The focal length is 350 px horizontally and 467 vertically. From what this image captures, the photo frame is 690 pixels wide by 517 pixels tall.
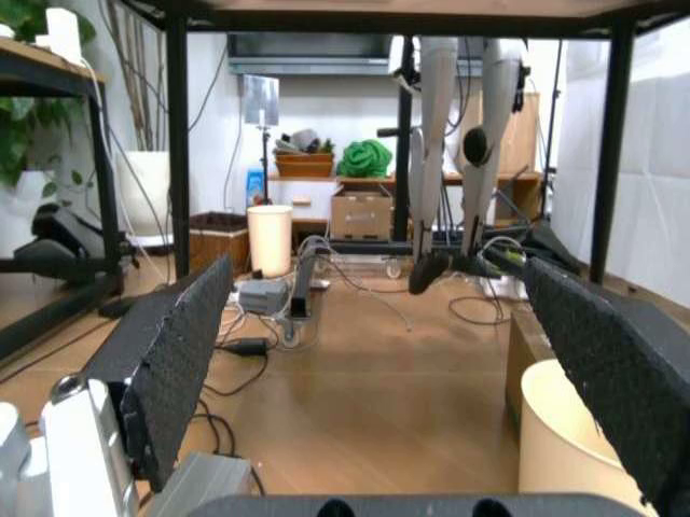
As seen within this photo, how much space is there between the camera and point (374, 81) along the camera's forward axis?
8.030 feet

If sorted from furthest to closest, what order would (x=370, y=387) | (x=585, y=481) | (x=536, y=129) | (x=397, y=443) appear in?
(x=536, y=129) > (x=370, y=387) > (x=397, y=443) > (x=585, y=481)

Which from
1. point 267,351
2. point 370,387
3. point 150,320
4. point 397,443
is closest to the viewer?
point 150,320

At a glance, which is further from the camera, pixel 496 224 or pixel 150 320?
pixel 496 224

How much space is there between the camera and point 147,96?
226.9 centimetres

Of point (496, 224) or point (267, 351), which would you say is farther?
point (496, 224)

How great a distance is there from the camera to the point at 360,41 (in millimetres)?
2293

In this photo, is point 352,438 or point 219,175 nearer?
point 352,438

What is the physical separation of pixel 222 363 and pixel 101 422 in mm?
1115

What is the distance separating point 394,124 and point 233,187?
1213 mm

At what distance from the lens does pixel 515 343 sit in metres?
0.836

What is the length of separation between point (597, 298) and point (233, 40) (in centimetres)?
259.8

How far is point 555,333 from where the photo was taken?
0.110 m

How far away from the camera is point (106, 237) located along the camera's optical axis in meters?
1.564

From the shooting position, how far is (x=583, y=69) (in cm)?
190.4

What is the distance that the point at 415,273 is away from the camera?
3.782 feet

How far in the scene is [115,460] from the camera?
65 millimetres

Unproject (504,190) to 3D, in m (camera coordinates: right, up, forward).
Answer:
(1.058, 0.357, 2.308)

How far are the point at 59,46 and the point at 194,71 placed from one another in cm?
115.7

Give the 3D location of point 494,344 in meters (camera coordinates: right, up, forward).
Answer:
(0.529, -0.217, 1.228)

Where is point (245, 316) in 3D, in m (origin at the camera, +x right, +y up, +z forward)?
(-0.398, -0.163, 1.405)

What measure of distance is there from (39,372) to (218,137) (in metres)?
1.725

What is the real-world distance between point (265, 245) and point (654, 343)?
5.788 feet
